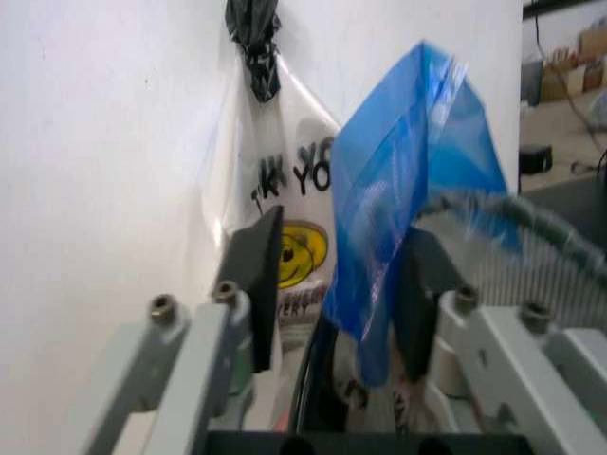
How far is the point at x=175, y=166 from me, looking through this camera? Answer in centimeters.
36 centimetres
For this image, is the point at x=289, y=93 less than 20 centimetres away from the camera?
no
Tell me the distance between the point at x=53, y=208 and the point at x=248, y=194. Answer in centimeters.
21 centimetres
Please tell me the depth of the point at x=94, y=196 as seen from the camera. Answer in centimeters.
34 centimetres
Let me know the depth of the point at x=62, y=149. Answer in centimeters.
32 centimetres
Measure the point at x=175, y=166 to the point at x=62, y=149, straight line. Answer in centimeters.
11 centimetres
